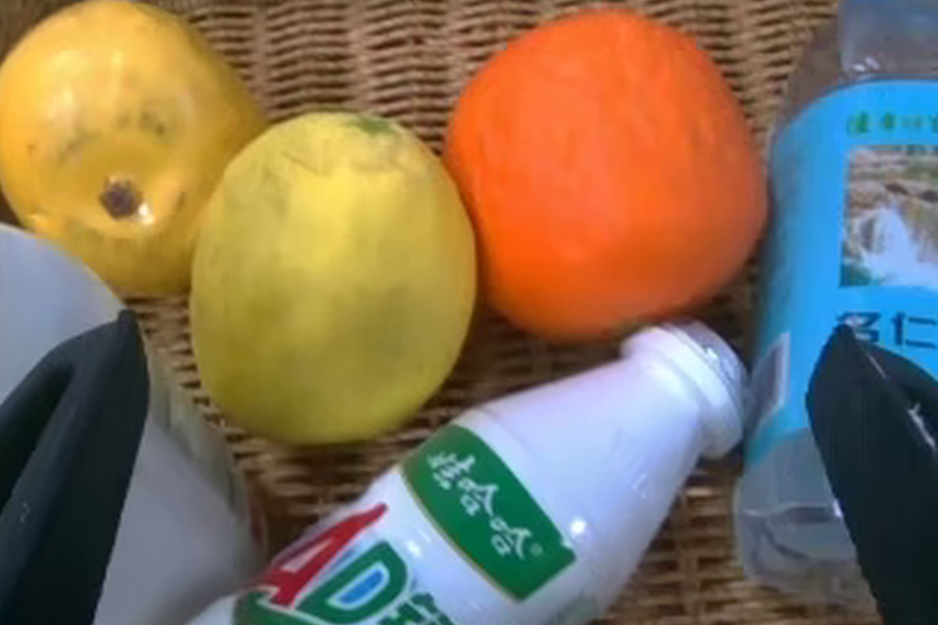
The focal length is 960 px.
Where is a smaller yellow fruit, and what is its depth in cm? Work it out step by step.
Pixel: (337, 257)
Edges: (333, 113), (333, 440)
Size in pixels = 440 - 113 = 327 px
True size ~ 7.1 cm
Distance = focal length * true size / size in pixels = 960 * 7.1 / 327 = 20.8 cm
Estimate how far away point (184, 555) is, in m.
0.18
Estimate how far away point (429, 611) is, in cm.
17.8
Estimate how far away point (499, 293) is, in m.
0.22
